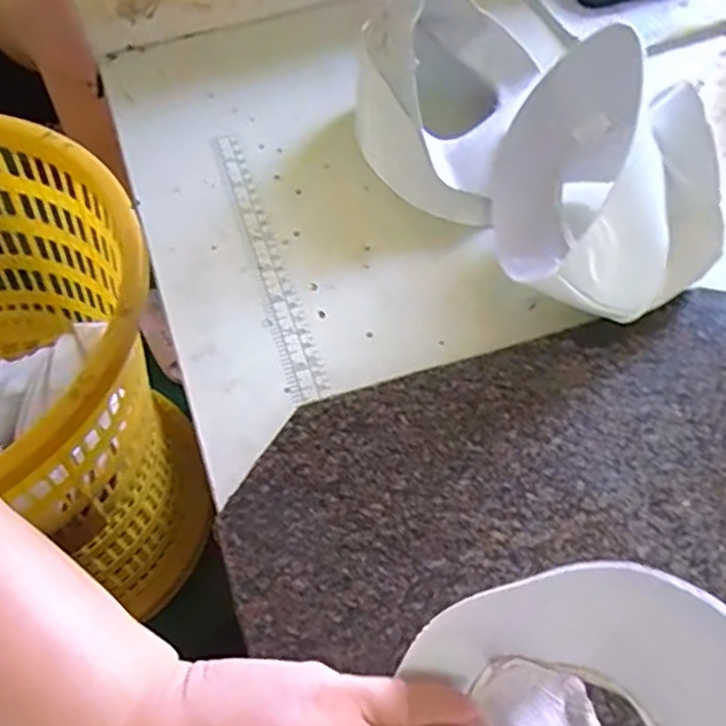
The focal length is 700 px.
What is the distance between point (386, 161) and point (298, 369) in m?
0.17

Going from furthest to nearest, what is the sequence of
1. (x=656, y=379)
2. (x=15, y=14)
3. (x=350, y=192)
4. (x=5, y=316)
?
(x=5, y=316) > (x=15, y=14) > (x=350, y=192) > (x=656, y=379)

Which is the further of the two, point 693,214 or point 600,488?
point 693,214

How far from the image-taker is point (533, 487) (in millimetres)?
336

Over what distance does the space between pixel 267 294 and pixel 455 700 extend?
0.26 m

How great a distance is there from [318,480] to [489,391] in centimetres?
10.2

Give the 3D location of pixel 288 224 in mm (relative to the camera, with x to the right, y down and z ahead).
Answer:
(-48, -89, 455)

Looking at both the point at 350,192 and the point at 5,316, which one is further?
the point at 5,316

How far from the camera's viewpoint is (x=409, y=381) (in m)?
0.37

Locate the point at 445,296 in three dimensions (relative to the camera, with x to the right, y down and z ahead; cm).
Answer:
(4.8, -3.9, 41.6)

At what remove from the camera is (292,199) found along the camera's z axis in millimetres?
469

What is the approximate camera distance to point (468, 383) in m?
0.37

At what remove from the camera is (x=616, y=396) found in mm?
363

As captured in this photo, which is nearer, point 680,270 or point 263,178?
point 680,270

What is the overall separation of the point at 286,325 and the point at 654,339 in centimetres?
20.4

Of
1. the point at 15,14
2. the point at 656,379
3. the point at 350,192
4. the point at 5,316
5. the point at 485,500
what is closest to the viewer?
the point at 485,500

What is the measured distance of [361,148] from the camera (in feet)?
1.61

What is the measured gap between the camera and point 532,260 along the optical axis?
413 mm

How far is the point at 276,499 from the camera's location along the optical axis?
333mm

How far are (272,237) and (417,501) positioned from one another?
0.671 ft

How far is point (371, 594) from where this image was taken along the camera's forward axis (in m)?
0.31

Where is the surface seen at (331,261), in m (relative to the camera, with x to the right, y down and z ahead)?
(-0.020, -0.063, 0.438)
